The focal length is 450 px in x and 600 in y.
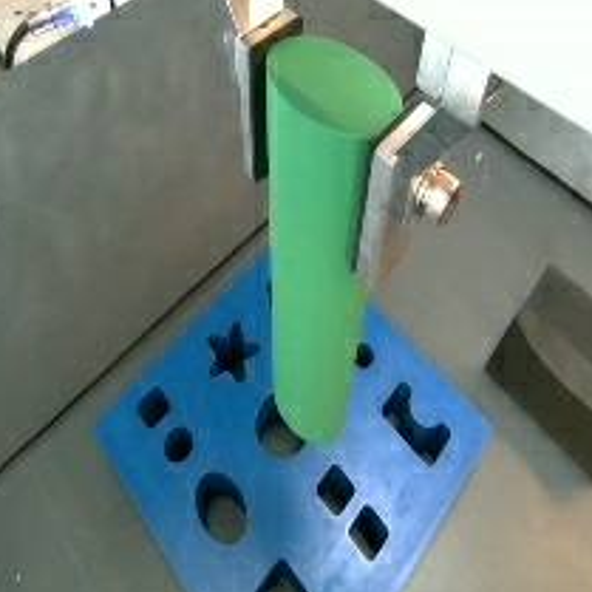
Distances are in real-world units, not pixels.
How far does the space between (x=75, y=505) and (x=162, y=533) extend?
4.24 inches

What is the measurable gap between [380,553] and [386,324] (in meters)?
0.147

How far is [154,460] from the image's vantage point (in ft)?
1.122

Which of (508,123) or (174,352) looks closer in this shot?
(174,352)

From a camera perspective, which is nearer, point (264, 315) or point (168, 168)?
point (264, 315)

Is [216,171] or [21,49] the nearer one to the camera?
[216,171]

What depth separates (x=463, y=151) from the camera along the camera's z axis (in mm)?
577

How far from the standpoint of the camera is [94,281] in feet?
1.347

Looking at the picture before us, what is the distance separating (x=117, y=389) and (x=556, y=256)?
48.4 cm

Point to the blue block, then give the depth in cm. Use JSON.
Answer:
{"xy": [160, 508], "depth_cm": 32.7}

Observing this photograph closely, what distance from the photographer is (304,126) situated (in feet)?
0.396

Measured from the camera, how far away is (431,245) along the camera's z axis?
507mm

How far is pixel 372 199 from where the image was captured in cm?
12.3

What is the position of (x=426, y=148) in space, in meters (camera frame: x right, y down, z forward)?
(0.032, -0.027, 0.110)

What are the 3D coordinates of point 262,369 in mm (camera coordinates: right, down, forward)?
(-29, 47, 379)

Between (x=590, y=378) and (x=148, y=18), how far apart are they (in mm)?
490

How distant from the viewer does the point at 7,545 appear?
359mm

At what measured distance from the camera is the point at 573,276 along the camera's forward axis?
1.610ft
